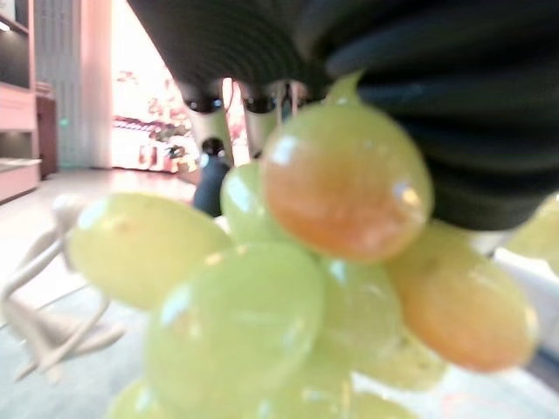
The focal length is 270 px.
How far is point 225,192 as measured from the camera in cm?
9.2

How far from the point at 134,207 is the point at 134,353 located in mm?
401

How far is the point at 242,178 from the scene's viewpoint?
0.09 metres

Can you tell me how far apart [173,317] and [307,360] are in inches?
1.05

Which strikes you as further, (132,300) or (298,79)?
(298,79)

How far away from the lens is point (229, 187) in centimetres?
9.0

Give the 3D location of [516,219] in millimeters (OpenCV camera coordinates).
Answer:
(43, -1, 50)

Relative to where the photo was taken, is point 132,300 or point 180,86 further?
point 180,86

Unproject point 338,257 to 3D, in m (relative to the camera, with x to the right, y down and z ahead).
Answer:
(0.010, 0.006, 0.049)

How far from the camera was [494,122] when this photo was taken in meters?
0.04

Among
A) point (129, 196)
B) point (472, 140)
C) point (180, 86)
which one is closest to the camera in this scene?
point (472, 140)

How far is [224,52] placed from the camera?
74mm

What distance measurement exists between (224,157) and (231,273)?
0.292 feet

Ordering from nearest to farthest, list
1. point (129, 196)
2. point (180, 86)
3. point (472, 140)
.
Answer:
point (472, 140) → point (129, 196) → point (180, 86)

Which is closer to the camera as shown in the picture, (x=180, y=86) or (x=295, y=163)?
(x=295, y=163)

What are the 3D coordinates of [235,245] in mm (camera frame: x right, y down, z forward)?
(-12, 5, 63)

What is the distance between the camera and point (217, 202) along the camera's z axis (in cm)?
11.3

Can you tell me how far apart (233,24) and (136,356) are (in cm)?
42.2

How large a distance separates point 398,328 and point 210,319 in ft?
0.12

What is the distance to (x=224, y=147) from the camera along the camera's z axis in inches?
5.05

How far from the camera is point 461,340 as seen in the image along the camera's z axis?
0.05 metres

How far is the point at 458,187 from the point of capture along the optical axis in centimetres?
4.6

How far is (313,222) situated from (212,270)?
2.1 cm
